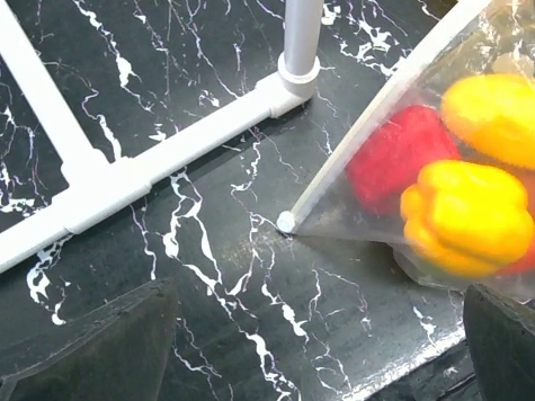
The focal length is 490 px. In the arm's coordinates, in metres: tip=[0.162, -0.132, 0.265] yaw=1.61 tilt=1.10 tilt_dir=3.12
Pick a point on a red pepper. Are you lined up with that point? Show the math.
Red pepper: at (409, 142)
Going straight down, the gripper lands at: (286, 323)
Error right in the image: about 0.069 m
Error up in the image: about 0.104 m
Image right, in the arm's axes = (cos(yaw), sin(yaw)) = (cos(1.61), sin(1.61)) = (-0.039, 0.999)
Image up, in the arm's axes = (-sin(yaw), cos(yaw)) = (-0.999, -0.039)
Move = error right * image right + error up * image up = 0.069 * (-0.039, 0.999) + 0.104 * (-0.999, -0.039) = (-0.107, 0.065) m
New position = tip + move = (0.162, -0.132) + (-0.107, 0.065) = (0.055, -0.067) m
Distance to move = sqrt((-0.107)^2 + 0.065^2) = 0.125 m
Lined up (within 0.02 m)? 0.125 >= 0.02, so no
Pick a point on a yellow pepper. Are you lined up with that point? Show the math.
Yellow pepper: at (469, 221)
Going straight down, the gripper lands at: (286, 323)
Error right in the image: about 0.108 m
Error up in the image: about 0.059 m
Image right, in the arm's axes = (cos(yaw), sin(yaw)) = (cos(1.61), sin(1.61)) = (-0.039, 0.999)
Image up, in the arm's axes = (-sin(yaw), cos(yaw)) = (-0.999, -0.039)
Move = error right * image right + error up * image up = 0.108 * (-0.039, 0.999) + 0.059 * (-0.999, -0.039) = (-0.063, 0.106) m
New position = tip + move = (0.162, -0.132) + (-0.063, 0.106) = (0.099, -0.026) m
Distance to move = sqrt((-0.063)^2 + 0.106^2) = 0.123 m
Lined up (within 0.02 m)? 0.123 >= 0.02, so no
